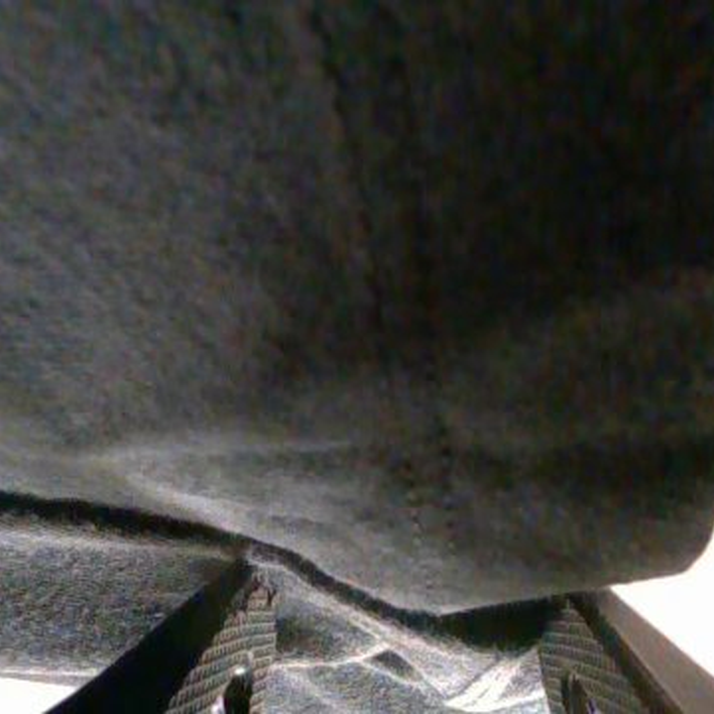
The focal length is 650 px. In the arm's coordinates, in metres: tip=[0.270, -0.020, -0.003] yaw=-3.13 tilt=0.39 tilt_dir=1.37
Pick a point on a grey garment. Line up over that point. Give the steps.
Grey garment: pixel (324, 278)
Going straight down, the gripper lands at: (403, 591)
Error right in the image ≈ -0.007 m
Error up in the image ≈ 0.056 m
Image right, in the arm's axes = (cos(yaw), sin(yaw)) = (cos(-3.13), sin(-3.13)) = (-1.000, -0.012)
Image up, in the arm's axes = (-sin(yaw), cos(yaw)) = (0.012, -1.000)
Move = error right × image right + error up × image up = -0.007 × (-1.000, -0.012) + 0.056 × (0.012, -1.000) = (0.008, -0.056) m
Target = tip + move = (0.270, -0.020) + (0.008, -0.056) = (0.278, -0.076) m
Length of the move = √(0.008² + (-0.056)²) = 0.057 m
Lined up before the move (within 0.02 m)? 0.057 ≥ 0.02, so no
